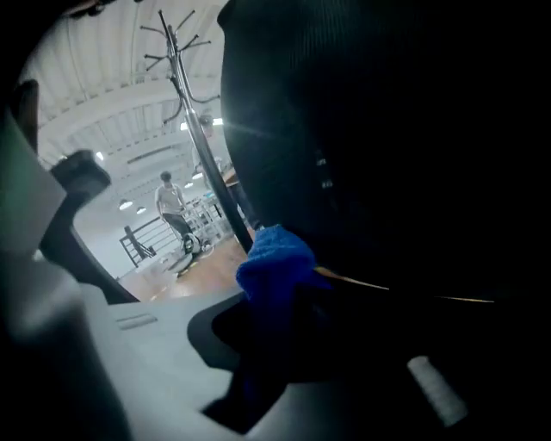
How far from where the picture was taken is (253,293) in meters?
0.079

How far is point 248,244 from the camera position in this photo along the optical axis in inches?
18.31

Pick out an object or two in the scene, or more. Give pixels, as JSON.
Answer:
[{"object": "cloth", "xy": [273, 263]}]

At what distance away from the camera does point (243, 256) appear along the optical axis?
1344mm
